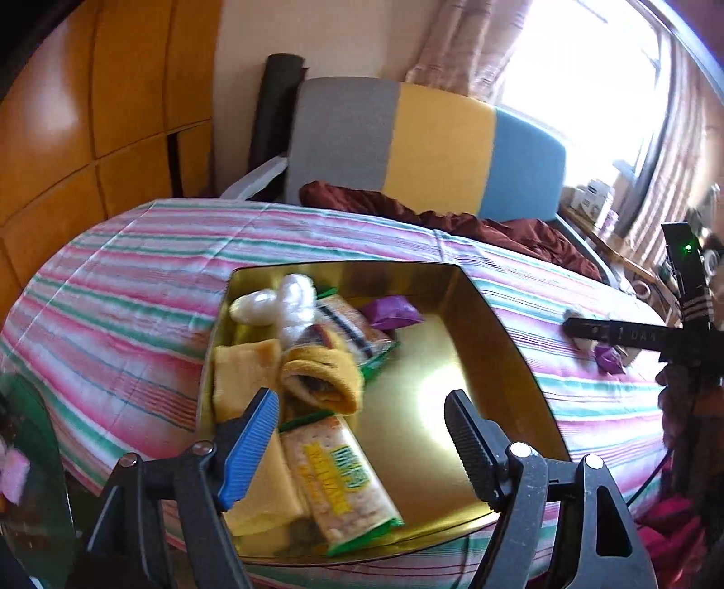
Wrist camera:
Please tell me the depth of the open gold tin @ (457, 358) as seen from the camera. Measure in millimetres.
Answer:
Approx. 291 mm
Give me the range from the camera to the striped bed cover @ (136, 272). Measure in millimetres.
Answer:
Approx. 339 mm
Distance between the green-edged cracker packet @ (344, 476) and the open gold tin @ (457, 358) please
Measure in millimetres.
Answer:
Approx. 183 mm
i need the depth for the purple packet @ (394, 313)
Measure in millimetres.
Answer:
Approx. 280 mm
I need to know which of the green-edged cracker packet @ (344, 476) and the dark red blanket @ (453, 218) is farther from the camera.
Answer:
The dark red blanket
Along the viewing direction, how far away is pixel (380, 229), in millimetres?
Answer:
Approx. 490 mm
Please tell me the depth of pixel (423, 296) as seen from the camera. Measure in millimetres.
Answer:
Approx. 359 mm
